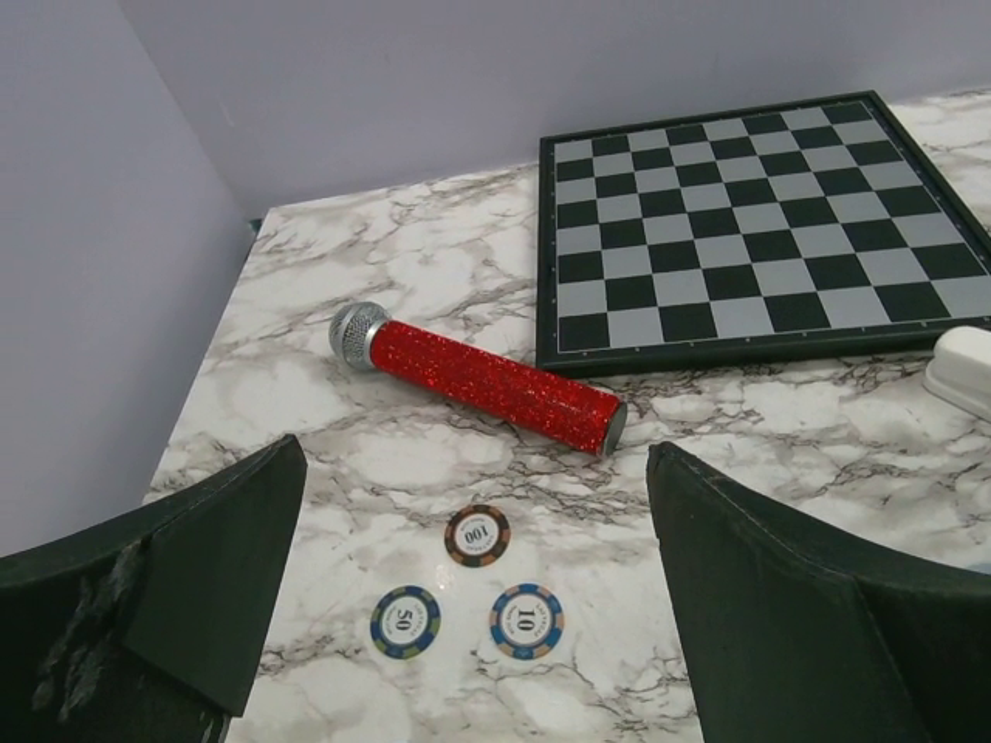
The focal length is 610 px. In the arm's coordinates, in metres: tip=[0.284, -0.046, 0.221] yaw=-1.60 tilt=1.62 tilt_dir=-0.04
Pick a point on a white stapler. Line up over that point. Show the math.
White stapler: at (957, 372)
Spot straight below the gripper: (566, 696)
Error right in the image ≈ 0.242 m
Error up in the image ≈ 0.149 m
Image right, in the arm's axes = (cos(yaw), sin(yaw)) = (cos(-1.60), sin(-1.60)) = (-0.029, -1.000)
Image up, in the arm's axes = (-sin(yaw), cos(yaw)) = (1.000, -0.029)
Move = error right × image right + error up × image up = 0.242 × (-0.029, -1.000) + 0.149 × (1.000, -0.029) = (0.142, -0.246) m
Target = tip + move = (0.284, -0.046) + (0.142, -0.246) = (0.426, -0.292) m
Distance to move = √(0.142² + (-0.246)²) = 0.284 m
Already lined up (within 0.02 m)? 0.284 ≥ 0.02, so no
